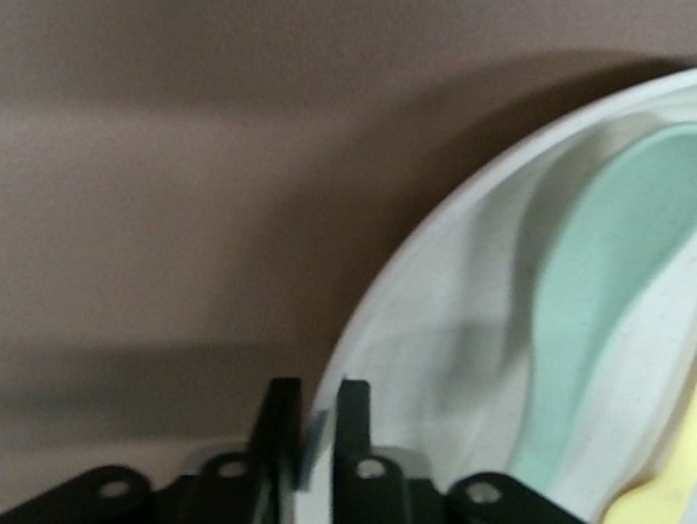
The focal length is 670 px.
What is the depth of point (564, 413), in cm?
17.9
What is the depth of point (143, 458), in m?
0.17
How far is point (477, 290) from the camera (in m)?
0.17
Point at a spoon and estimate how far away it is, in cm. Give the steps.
Position in the image: (640, 209)
Endpoints: (525, 405), (689, 123)
Apparent size = √((689 - 525)² + (405 - 123)²) = 326 px
Real size ≈ 8.2 cm
Distance = focal length · real size / apparent size = 670 · 8.2 / 326 = 16.9 cm
